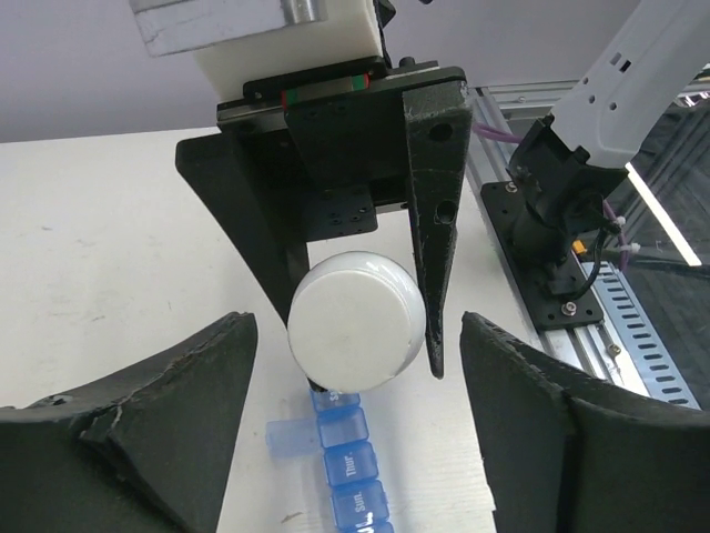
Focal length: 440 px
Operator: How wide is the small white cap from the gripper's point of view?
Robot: 1.8 inches.
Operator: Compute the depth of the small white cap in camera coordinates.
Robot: 5.2 inches.
